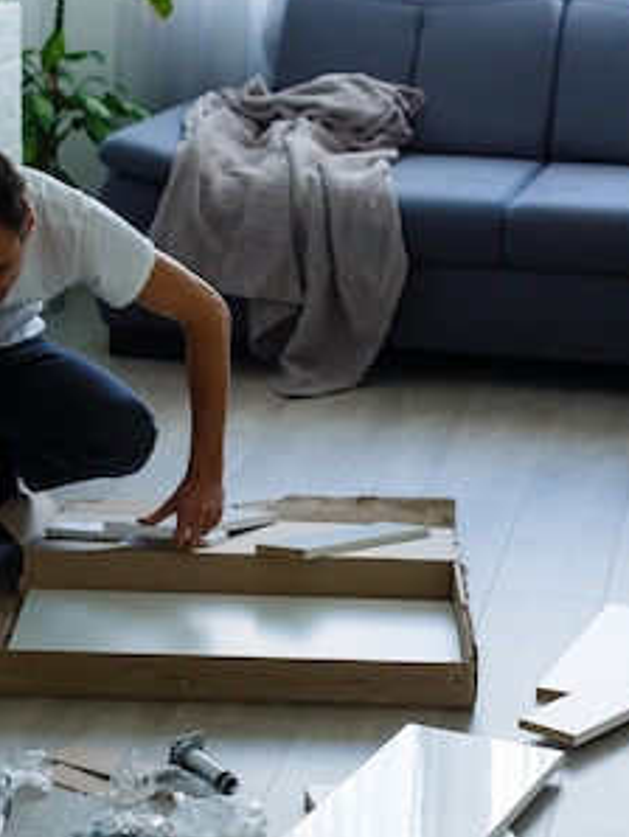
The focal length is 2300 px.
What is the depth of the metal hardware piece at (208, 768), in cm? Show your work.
Opposite edges: (171, 741), (239, 784)
True span ≈ 11.1 cm
Span in pixels = √((239 − 171)² + (784 − 741)²) = 80 px
Depth = focal length × true span ÷ span in pixels = 2300 × 11.1 ÷ 80 = 319.1 cm
